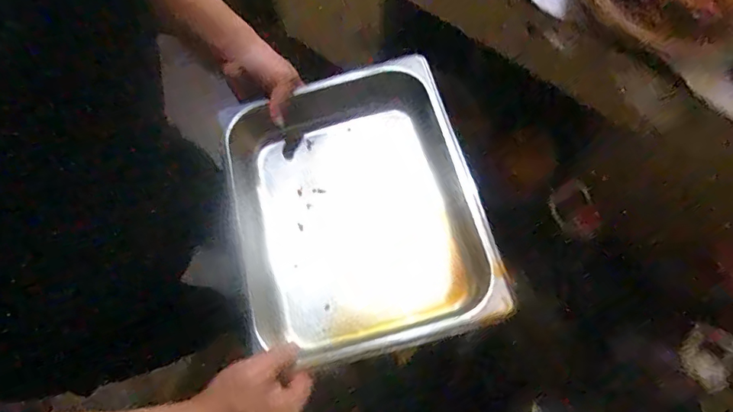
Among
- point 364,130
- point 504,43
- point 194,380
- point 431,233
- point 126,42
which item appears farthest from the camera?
point 504,43

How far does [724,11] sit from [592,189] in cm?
27.2

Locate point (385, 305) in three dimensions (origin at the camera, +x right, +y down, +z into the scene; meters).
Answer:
(0.021, 0.112, 0.548)

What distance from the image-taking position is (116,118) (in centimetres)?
47.5

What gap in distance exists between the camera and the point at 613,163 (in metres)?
0.707

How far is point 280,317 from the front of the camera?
1.770 feet

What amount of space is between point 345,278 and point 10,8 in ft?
1.332

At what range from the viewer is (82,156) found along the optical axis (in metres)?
0.446

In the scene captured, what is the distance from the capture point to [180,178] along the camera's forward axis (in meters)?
0.515

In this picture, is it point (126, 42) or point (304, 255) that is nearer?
point (126, 42)

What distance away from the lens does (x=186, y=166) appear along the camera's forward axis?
1.717ft

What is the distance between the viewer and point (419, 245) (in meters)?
0.569

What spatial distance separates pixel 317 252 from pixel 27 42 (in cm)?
34.8

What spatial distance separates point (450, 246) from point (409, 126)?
166 mm

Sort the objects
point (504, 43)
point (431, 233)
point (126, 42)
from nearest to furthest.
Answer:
point (126, 42) → point (431, 233) → point (504, 43)

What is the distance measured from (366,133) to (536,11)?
29.1cm

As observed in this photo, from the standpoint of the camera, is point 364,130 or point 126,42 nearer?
point 126,42

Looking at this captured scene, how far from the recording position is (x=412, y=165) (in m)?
0.607

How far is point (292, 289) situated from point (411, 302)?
0.448 feet

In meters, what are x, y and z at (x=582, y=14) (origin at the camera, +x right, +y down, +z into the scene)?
(0.278, -0.248, 0.627)

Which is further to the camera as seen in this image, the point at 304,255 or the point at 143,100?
the point at 304,255

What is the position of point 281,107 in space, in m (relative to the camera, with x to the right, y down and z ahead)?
(-0.103, -0.119, 0.587)

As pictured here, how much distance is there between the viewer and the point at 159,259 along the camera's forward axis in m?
0.472
